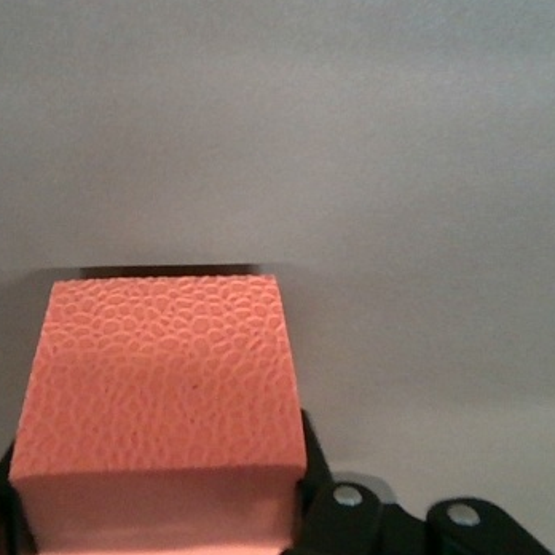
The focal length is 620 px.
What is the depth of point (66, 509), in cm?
11.9
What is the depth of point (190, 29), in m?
0.147
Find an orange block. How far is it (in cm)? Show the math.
Location: (160, 458)
Edge pixels: (18, 432), (302, 432)
Size in the image = 302 - 18 = 284 px
True size ≈ 5.6 cm
Distance = focal length * true size / size in the image = 620 * 5.6 / 284 = 12.2 cm
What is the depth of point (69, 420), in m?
0.122
